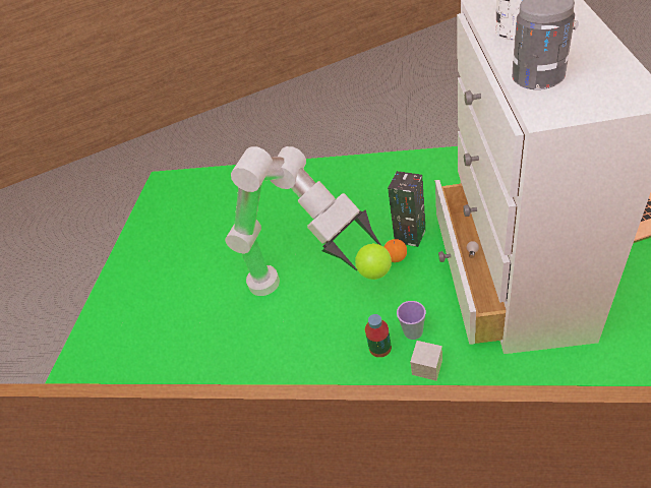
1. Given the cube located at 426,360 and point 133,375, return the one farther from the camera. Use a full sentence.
For the cube located at 426,360 versus point 133,375, the deeper object is point 133,375.
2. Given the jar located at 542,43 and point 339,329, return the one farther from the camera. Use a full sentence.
For the jar located at 542,43 versus point 339,329, the deeper object is point 339,329.
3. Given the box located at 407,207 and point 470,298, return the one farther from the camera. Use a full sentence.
For the box located at 407,207 versus point 470,298, the deeper object is the box located at 407,207.
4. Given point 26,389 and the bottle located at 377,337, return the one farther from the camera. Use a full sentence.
For point 26,389 versus the bottle located at 377,337, the deeper object is the bottle located at 377,337.
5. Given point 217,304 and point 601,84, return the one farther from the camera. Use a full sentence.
For point 217,304 versus point 601,84, the deeper object is point 217,304.
